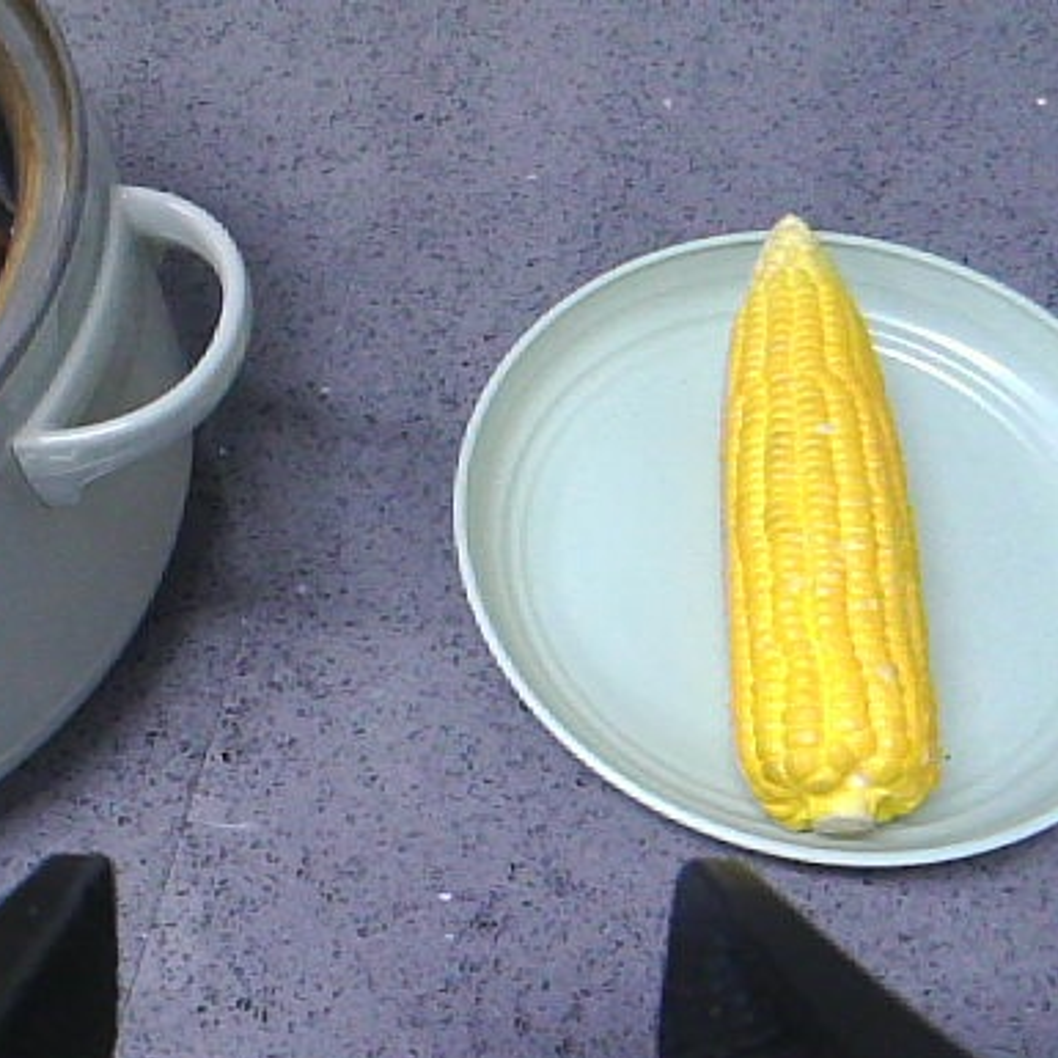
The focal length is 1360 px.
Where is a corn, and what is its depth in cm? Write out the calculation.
Position in the image: (831, 685)
Edge pixels: (727, 536), (910, 516)
Size in pixels = sqrt((910 - 727)^2 + (536 - 516)^2) = 184 px
Physical size ≈ 4.5 cm
Distance = focal length * physical size / size in pixels = 1360 * 4.5 / 184 = 33.3 cm
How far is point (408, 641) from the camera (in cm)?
39.0
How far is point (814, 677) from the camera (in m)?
0.325
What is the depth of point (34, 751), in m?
0.350
